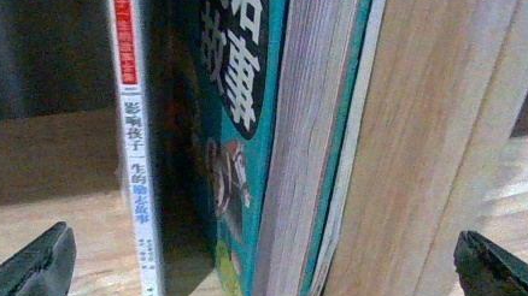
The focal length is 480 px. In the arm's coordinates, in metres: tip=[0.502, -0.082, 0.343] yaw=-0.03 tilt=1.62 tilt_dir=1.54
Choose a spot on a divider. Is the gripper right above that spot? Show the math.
Divider: at (439, 151)
Spot straight below the gripper: below the picture
Offset right in the picture ≈ 0.068 m
Offset up in the picture ≈ 0.066 m
Picture right, in the arm's axes = (cos(yaw), sin(yaw)) = (cos(-0.03), sin(-0.03)) = (1.000, -0.030)
Picture up, in the arm's axes = (-sin(yaw), cos(yaw)) = (0.030, 1.000)
Move = offset right * picture right + offset up * picture up = 0.068 * (1.000, -0.030) + 0.066 * (0.030, 1.000) = (0.070, 0.064) m
Goal = tip + move = (0.502, -0.082) + (0.070, 0.064) = (0.572, -0.018) m
Distance to move = sqrt(0.070^2 + 0.064^2) = 0.095 m
Lined up (within 0.02 m)? 0.095 >= 0.02, so no
